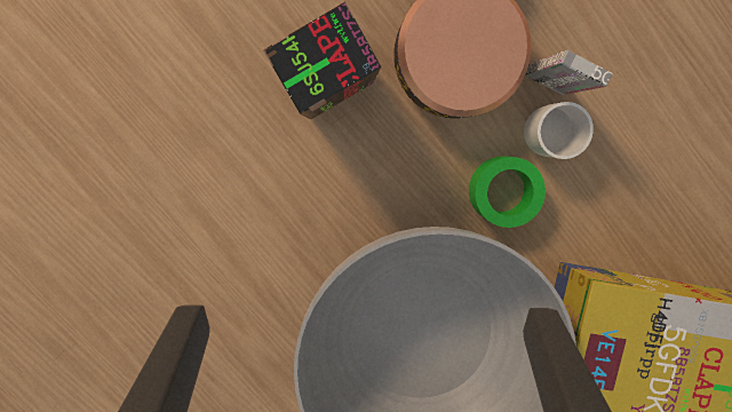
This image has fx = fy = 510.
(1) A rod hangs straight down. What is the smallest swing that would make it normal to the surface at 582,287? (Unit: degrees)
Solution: 90
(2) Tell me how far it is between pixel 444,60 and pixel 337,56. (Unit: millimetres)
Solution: 83
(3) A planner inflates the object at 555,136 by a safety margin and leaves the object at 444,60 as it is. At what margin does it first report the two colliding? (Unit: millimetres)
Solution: 24
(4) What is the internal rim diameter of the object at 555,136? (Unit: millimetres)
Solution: 33
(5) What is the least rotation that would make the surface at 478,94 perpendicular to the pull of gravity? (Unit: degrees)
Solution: 0
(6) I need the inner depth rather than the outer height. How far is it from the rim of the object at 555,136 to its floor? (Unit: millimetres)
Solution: 25
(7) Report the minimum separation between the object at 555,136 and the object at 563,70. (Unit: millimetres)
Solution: 8
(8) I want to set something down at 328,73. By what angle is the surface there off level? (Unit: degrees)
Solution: 0
